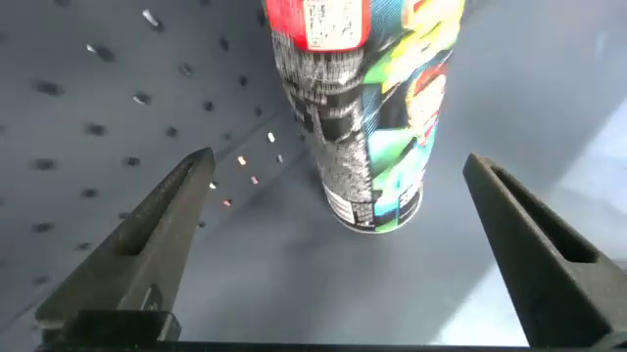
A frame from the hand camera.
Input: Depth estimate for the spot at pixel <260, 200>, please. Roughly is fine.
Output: 235 mm
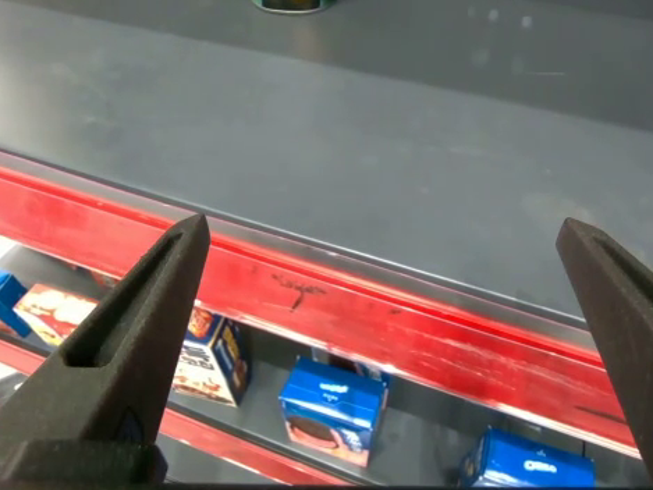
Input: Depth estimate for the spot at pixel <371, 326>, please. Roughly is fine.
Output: 198 mm
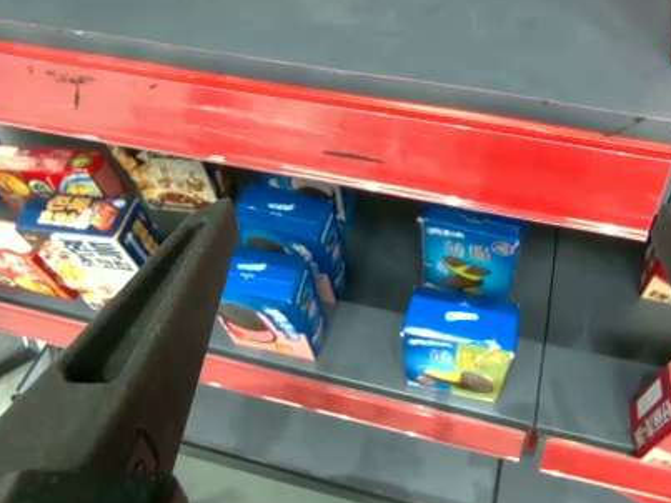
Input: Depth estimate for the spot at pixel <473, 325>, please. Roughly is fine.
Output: 454 mm
